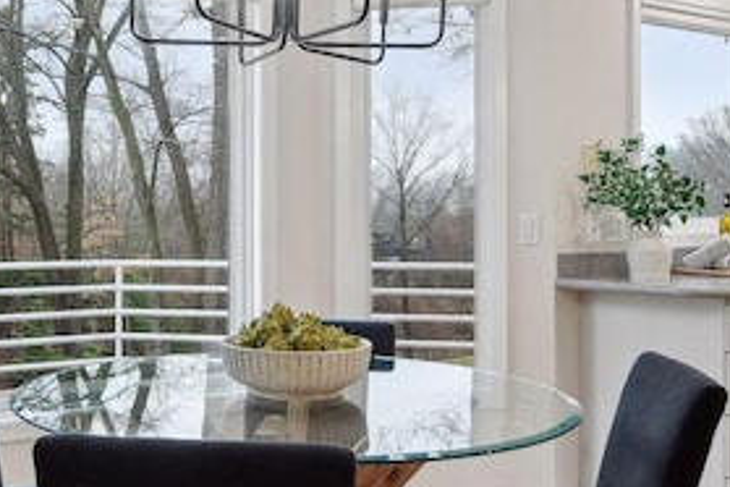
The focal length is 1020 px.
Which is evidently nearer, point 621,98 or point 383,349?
point 383,349

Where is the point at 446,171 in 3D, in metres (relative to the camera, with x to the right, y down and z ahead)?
(0.30, -0.27, 3.79)

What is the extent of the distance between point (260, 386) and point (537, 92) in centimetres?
208

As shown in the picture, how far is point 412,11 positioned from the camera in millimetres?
3812

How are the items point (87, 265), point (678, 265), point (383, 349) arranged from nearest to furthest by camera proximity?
point (383, 349) < point (87, 265) < point (678, 265)

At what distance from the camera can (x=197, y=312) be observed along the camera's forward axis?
3.55 meters

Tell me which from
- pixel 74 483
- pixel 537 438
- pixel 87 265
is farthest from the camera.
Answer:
pixel 87 265

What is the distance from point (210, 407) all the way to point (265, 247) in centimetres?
161

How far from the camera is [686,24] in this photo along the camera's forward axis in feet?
13.8

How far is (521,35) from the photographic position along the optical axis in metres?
3.69

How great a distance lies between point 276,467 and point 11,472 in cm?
217

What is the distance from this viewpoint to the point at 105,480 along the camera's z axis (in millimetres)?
1330

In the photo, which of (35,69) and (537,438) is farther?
(35,69)

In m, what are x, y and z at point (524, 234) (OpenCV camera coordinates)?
(0.57, -0.03, 3.69)

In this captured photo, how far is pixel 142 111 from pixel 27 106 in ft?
1.31

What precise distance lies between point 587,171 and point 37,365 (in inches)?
80.8

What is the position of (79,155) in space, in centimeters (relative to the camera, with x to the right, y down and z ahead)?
(-95, -29, 334)

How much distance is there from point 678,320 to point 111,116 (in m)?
2.02

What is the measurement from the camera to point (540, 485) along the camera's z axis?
3.69 meters

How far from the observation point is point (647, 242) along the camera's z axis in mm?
3625

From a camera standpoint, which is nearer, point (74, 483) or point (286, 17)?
point (74, 483)

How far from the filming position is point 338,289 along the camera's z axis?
12.1ft

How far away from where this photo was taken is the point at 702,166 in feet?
14.4
